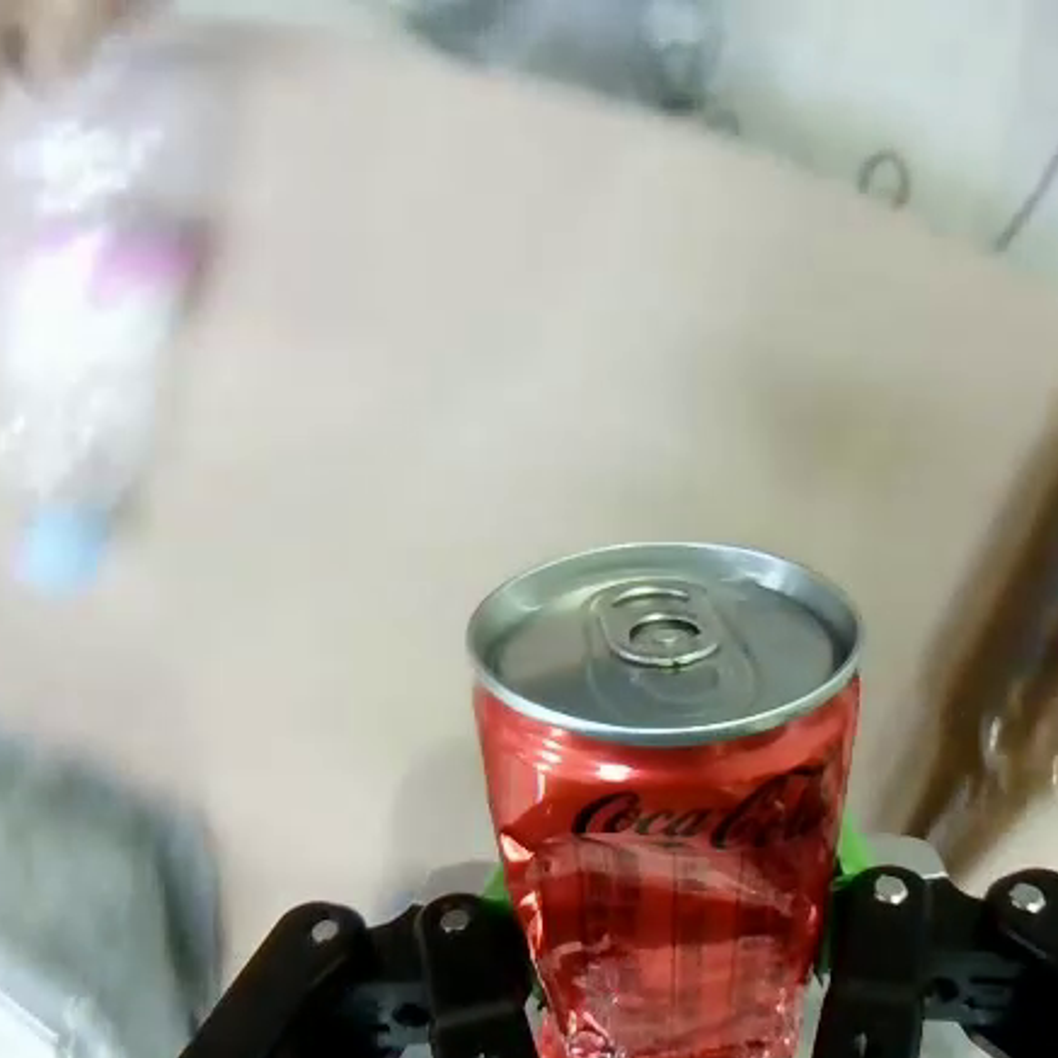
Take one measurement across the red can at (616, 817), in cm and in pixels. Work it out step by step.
Actual size: about 4.3 cm
Opposite edges: (495, 820), (841, 813)
Apparent size = sqrt((841 - 495)^2 + (820 - 813)^2) = 346 px
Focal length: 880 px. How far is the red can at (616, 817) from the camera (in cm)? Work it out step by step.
Depth = focal length * actual size / apparent size = 880 * 4.3 / 346 = 10.9 cm
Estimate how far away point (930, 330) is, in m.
0.232
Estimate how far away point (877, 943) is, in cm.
9.6
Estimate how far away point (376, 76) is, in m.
0.206
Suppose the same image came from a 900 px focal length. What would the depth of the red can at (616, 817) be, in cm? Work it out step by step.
Depth = focal length * actual size / apparent size = 900 * 4.3 / 346 = 11.2 cm
